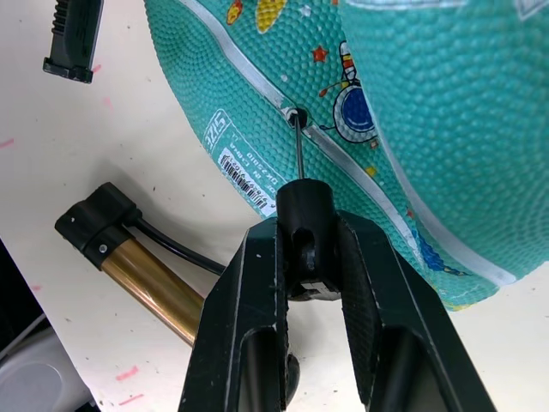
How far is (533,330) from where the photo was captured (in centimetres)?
21.5

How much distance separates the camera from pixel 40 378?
350 mm

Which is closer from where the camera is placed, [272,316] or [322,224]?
[272,316]

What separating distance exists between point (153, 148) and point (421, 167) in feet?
0.64

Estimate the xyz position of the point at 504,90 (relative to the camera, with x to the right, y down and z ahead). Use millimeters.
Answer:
(44, -21, 62)

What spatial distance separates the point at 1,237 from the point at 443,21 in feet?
1.04

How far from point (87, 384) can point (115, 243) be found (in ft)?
0.45

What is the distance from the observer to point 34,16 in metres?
0.23

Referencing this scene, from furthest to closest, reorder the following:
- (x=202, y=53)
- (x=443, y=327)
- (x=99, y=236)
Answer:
(x=99, y=236) → (x=202, y=53) → (x=443, y=327)

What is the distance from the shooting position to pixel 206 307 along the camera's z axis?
0.219 ft

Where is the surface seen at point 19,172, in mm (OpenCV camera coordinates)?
(-190, -21, 247)

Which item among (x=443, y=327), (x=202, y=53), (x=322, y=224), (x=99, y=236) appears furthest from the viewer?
(x=99, y=236)

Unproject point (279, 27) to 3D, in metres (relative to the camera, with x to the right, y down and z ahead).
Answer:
(0.002, -0.056, 0.108)

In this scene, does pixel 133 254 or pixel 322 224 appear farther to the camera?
pixel 133 254

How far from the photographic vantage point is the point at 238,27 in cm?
11.5

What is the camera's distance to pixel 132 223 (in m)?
0.23

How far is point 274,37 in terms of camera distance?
0.11 metres

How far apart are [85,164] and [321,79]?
20.1cm

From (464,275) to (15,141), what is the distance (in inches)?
11.60

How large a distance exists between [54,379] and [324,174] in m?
0.40

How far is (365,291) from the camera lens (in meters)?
0.07

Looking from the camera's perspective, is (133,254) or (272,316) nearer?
(272,316)

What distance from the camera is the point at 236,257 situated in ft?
0.26
